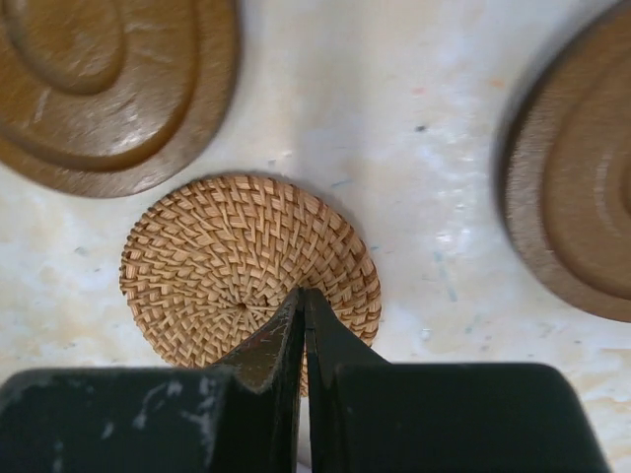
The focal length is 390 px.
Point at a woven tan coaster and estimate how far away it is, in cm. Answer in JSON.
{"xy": [215, 255], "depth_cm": 14.6}
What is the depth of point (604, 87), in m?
0.110
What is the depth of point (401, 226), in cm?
14.0
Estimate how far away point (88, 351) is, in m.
0.182
